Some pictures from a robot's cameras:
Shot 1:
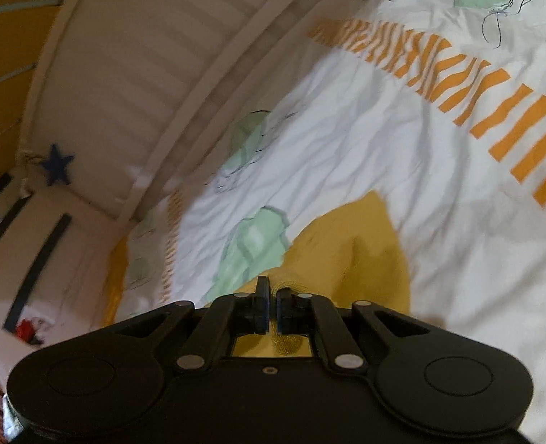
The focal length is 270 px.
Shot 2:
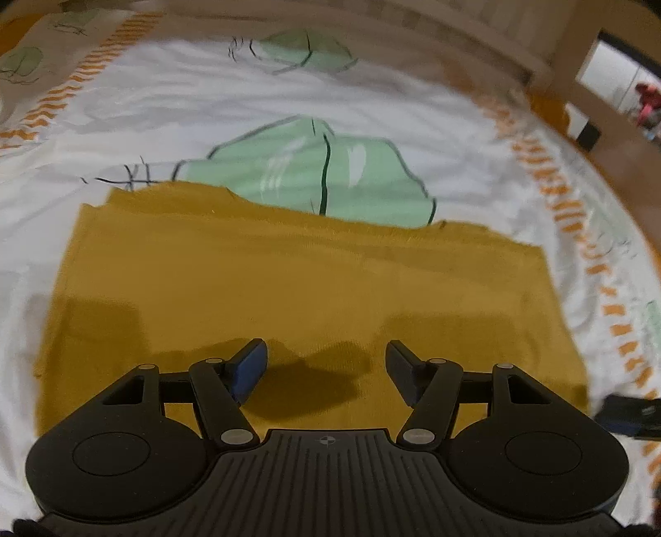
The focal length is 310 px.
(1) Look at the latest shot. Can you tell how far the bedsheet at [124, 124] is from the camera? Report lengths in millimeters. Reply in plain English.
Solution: The bedsheet at [124, 124] sits about 242 mm away.
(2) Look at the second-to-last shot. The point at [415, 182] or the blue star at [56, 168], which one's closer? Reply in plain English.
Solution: The point at [415, 182], I think.
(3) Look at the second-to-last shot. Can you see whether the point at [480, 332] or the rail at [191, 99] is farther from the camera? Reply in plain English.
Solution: I'd go with the rail at [191, 99].
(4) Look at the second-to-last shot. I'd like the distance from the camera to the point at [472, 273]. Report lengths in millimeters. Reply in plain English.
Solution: Looks like 145 mm.
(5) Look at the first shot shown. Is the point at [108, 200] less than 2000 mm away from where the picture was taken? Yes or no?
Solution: yes
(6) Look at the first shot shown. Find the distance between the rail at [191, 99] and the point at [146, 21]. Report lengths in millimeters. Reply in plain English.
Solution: It's about 385 mm.
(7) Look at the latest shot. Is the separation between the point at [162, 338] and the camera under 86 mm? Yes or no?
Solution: no
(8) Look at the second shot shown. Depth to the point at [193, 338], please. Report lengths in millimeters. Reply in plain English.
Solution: The point at [193, 338] sits about 155 mm away.
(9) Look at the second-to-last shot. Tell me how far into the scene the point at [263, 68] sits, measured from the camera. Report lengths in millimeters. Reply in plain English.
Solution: The point at [263, 68] sits about 847 mm away.
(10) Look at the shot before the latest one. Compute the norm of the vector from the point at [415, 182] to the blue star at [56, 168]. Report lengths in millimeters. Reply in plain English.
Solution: The distance is about 1481 mm.
